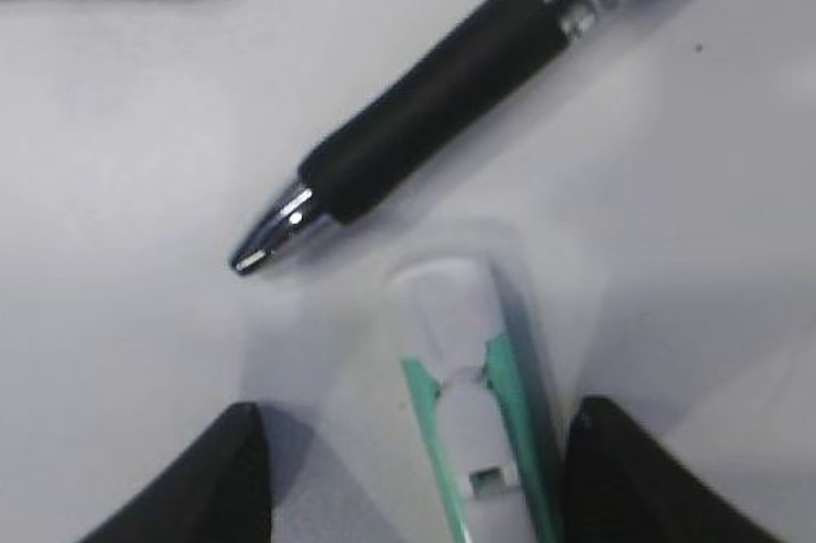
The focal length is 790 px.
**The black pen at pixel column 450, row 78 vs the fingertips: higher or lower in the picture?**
Higher.

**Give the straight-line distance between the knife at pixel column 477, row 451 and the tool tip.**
14 mm.

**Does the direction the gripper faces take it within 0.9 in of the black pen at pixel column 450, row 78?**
No.

